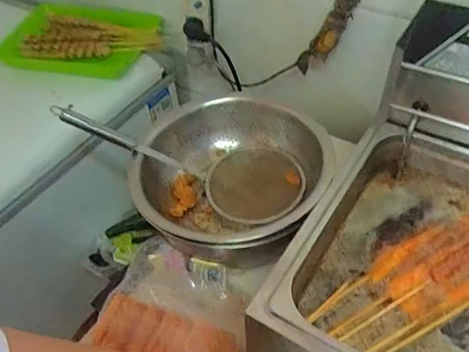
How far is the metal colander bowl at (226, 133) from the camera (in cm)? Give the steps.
Endpoints: (279, 104), (179, 251)
True size ≈ 25.1 cm
Apparent size = √((279 − 179)² + (251 − 104)²) = 178 px
Focal length ≈ 460 px
Depth = focal length × true size / apparent size = 460 × 25.1 / 178 = 64.9 cm
